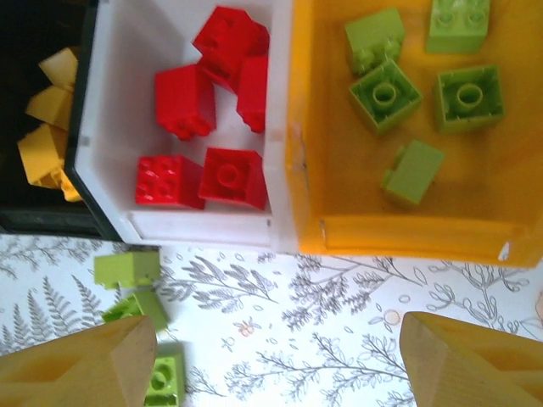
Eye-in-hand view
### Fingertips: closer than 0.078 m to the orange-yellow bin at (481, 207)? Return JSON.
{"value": false}

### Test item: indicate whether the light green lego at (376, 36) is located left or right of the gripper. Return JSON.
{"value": "right"}

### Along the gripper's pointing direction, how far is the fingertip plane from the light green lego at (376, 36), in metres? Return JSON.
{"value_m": 0.149}

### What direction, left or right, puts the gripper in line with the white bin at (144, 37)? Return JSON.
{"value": "left"}

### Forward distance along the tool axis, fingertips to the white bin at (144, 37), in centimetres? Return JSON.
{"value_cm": 18.1}

